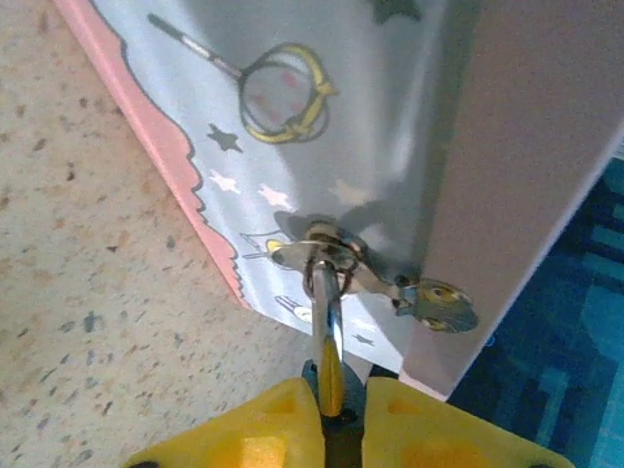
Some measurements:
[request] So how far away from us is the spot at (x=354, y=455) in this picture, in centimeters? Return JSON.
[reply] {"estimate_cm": 7.9}
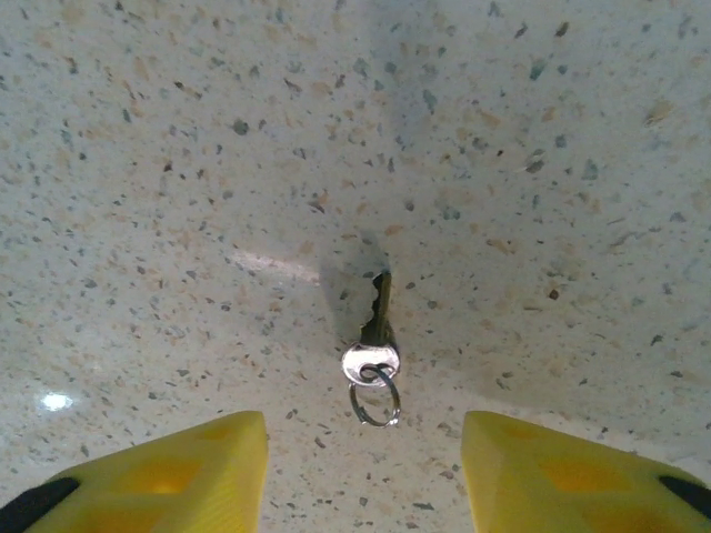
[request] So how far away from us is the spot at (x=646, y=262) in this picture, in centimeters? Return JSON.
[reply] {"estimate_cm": 8.3}
